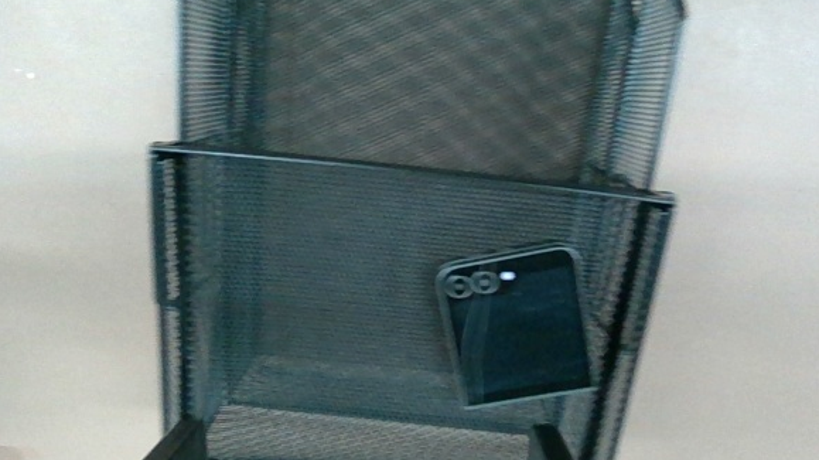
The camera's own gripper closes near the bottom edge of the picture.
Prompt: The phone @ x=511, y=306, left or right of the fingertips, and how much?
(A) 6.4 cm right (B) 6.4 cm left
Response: (A)

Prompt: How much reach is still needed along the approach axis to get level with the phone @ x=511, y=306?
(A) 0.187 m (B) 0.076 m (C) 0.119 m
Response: (C)

